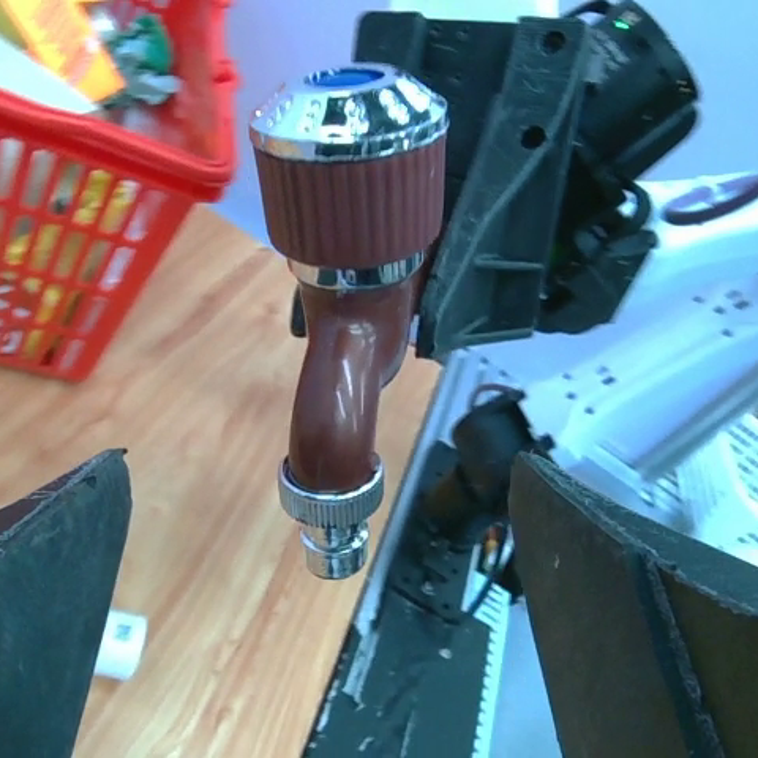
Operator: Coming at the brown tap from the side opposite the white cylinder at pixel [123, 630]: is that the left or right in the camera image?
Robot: right
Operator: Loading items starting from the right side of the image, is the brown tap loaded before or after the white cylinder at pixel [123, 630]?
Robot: before
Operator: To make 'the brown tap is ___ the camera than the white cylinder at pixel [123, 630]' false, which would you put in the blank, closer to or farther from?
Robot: farther from
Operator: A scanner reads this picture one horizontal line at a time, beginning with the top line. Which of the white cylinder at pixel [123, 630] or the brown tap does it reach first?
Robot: the brown tap
